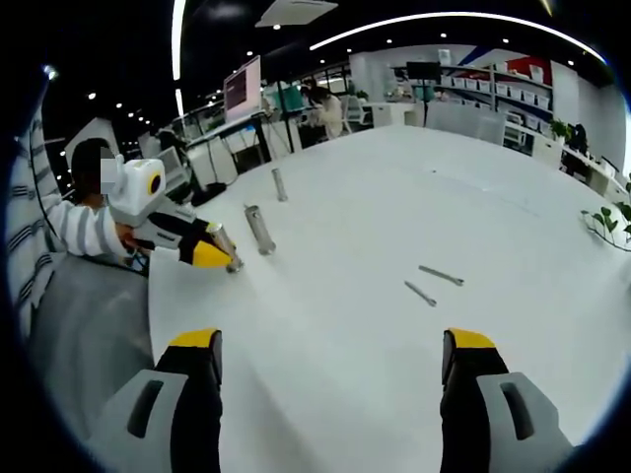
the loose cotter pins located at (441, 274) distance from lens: 0.196 metres.
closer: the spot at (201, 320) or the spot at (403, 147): The spot at (201, 320).
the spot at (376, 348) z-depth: 0.152 metres.
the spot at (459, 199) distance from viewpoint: 0.303 metres.
